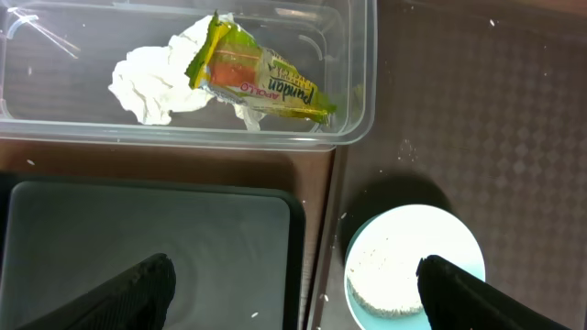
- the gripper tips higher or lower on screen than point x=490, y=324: higher
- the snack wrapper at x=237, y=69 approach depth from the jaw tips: 16.2 cm
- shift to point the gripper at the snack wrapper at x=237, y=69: left: 4.4 cm, then up: 3.9 cm
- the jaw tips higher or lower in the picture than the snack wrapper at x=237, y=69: lower
